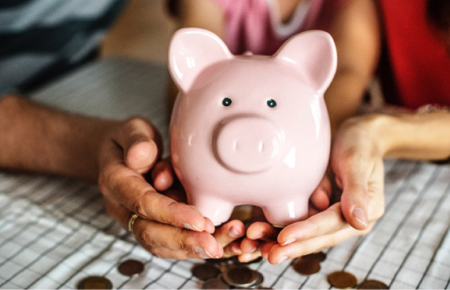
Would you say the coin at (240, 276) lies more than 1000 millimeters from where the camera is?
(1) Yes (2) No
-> (2)
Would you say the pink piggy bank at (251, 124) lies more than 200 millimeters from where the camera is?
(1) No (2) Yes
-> (2)
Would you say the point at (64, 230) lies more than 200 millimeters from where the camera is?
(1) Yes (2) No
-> (1)
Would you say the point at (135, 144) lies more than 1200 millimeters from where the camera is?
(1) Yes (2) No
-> (2)
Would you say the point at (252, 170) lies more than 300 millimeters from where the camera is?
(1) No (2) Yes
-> (2)
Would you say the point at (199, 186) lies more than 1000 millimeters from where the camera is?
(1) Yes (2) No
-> (2)
